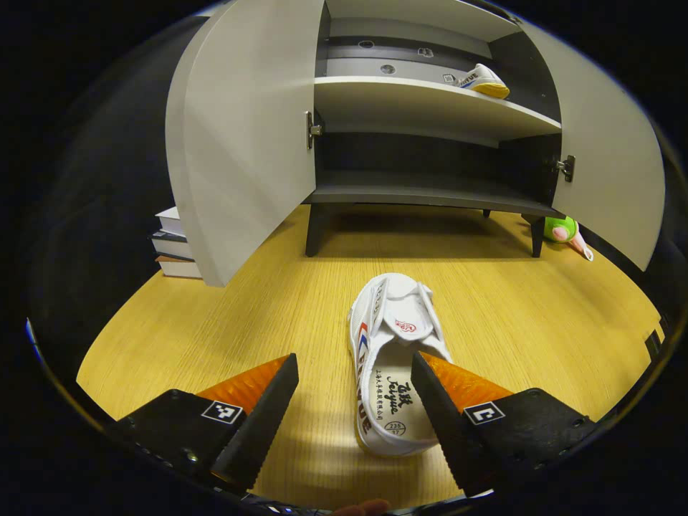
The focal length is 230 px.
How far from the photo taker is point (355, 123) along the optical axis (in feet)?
1.478

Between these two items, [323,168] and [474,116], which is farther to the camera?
[323,168]

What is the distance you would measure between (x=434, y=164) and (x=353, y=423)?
23.51 inches

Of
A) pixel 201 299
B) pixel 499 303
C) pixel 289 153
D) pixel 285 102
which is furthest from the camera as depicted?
pixel 201 299

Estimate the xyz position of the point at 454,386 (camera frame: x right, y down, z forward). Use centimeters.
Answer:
(5.6, 7.6, 9.1)

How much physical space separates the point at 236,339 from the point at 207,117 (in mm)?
253

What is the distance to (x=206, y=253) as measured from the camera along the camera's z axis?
10.9 centimetres

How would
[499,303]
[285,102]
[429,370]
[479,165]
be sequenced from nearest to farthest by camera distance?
1. [429,370]
2. [285,102]
3. [499,303]
4. [479,165]

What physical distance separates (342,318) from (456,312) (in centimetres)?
14.3

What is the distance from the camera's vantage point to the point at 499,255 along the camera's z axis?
361 mm

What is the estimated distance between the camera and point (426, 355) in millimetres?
133

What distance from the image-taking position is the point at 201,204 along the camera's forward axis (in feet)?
0.323

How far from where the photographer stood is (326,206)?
348mm

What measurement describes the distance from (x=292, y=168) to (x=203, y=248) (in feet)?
0.506

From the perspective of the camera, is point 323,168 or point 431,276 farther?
point 323,168

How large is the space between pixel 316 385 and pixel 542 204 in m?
0.487

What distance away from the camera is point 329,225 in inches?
20.08

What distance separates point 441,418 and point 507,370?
158 mm

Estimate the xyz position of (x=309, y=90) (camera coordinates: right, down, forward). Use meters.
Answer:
(-0.051, -0.250, 0.222)

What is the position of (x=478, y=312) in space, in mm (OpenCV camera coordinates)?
(168, 78, 246)

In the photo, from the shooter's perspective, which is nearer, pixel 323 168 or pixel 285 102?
pixel 285 102

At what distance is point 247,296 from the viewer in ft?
1.009

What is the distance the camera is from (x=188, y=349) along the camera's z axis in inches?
8.45
